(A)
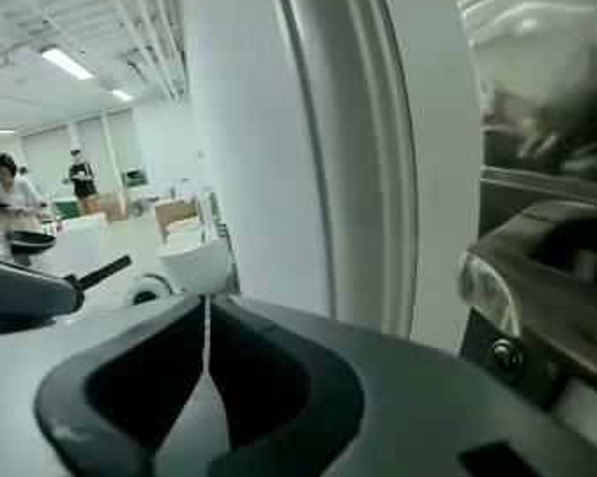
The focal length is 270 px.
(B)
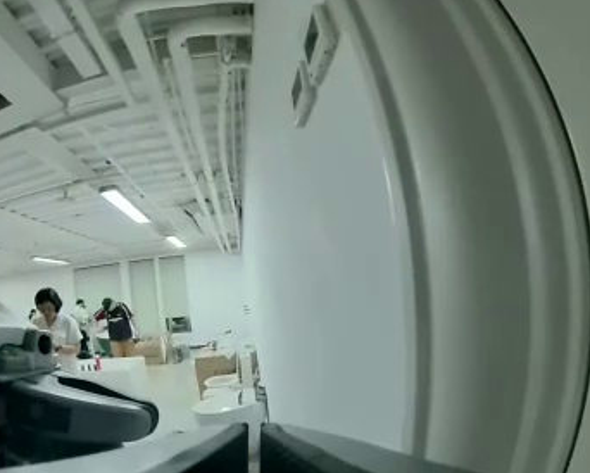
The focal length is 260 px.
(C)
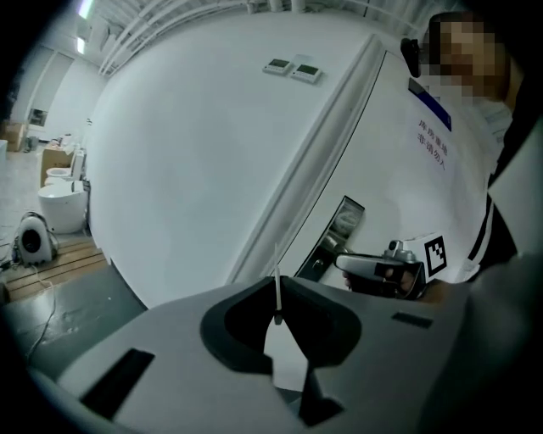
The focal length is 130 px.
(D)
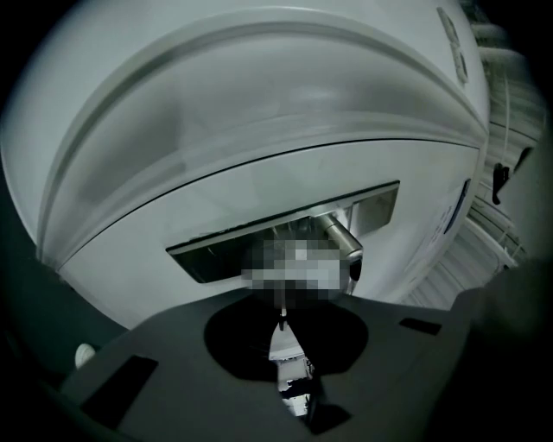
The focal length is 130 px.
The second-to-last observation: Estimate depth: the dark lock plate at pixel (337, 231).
Around 0.32 metres.
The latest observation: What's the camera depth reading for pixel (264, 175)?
Around 0.11 metres.
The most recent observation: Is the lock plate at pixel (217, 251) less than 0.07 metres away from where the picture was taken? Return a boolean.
False
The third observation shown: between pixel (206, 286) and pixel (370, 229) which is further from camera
Pixel (206, 286).
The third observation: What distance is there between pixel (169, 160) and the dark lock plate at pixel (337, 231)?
Around 0.64 metres.
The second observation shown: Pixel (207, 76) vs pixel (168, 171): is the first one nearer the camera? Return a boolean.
True
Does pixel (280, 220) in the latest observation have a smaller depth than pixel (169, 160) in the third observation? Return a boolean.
True
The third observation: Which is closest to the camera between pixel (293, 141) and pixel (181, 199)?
Pixel (293, 141).
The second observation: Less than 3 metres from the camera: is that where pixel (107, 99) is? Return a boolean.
True
